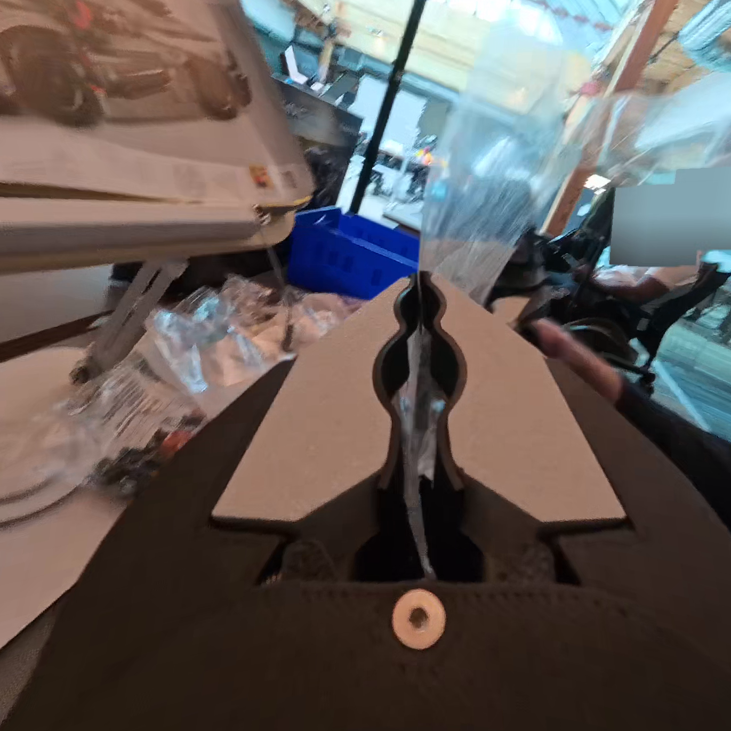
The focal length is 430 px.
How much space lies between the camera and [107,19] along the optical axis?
0.696ft

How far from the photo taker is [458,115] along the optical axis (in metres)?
0.127

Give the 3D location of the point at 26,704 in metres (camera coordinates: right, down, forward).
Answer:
(-0.035, 0.035, 0.056)

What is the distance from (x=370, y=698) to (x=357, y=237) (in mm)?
792

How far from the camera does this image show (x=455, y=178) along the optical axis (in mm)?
128

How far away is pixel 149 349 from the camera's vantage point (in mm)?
349

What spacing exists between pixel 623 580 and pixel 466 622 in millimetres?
23

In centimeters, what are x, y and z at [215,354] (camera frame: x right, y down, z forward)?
(-12.1, -1.2, 38.1)

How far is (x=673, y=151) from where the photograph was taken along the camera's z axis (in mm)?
3649

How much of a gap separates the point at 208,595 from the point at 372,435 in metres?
0.032

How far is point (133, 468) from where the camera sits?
0.279 metres

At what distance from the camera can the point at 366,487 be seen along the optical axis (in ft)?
0.235

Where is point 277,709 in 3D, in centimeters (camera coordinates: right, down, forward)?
(-0.8, 3.4, 4.8)

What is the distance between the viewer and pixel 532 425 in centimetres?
7.7

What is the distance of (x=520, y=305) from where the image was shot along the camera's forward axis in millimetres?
322
